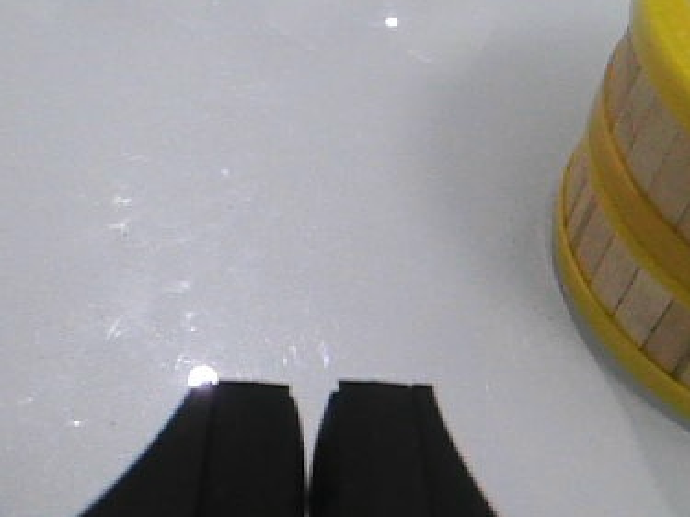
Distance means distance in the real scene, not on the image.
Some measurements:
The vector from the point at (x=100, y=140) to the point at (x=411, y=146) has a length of 15.9 cm.
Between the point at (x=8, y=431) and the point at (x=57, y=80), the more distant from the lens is the point at (x=57, y=80).
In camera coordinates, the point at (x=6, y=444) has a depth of 34.2 cm.
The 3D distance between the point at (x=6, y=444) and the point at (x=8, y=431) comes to 0.5 cm.
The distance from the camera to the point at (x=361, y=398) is 11.1 cm.
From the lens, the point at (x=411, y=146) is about 46.9 cm away.
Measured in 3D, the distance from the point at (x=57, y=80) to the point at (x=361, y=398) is 41.0 cm.
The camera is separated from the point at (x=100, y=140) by 44.8 cm.
